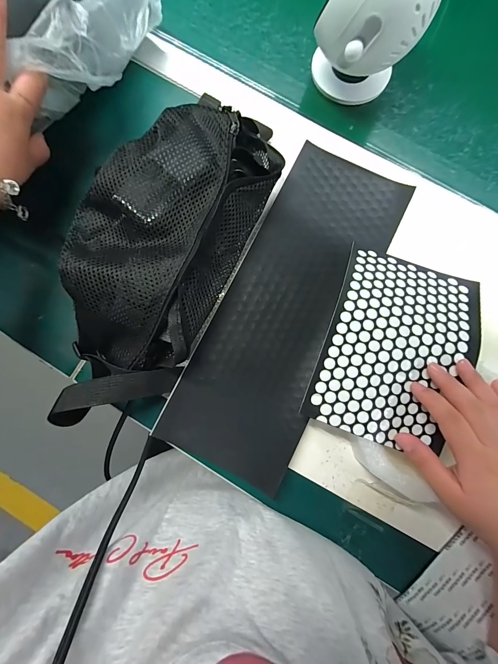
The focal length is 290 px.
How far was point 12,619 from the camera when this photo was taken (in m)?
0.157

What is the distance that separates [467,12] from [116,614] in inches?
27.92

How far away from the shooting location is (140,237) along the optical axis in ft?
0.897

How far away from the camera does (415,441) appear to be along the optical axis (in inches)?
9.76

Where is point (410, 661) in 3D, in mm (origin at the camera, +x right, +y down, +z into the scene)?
(120, 244, 212)

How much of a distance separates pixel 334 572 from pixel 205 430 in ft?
0.518

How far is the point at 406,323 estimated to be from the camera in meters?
0.266

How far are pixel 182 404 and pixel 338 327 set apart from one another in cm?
16.9

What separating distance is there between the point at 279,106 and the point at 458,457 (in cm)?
40.9

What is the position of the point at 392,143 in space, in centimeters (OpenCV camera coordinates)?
(16.8, -22.1, 33.6)

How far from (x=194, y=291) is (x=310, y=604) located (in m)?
0.260

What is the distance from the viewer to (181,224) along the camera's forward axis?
0.271m

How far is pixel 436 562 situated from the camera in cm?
27.6

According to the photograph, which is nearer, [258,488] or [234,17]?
[258,488]

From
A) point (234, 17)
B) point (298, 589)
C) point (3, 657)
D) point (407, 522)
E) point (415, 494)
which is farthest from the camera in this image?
point (234, 17)

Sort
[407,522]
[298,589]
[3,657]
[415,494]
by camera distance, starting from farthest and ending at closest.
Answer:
[407,522] → [415,494] → [298,589] → [3,657]

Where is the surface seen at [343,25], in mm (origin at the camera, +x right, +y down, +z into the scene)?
(86, -280, 261)

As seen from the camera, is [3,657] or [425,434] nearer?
[3,657]

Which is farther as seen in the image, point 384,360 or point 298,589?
point 384,360

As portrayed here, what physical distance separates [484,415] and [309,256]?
20.9 centimetres

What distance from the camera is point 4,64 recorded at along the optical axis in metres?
0.234

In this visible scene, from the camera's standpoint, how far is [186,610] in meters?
0.179

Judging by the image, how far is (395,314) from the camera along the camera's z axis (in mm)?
268
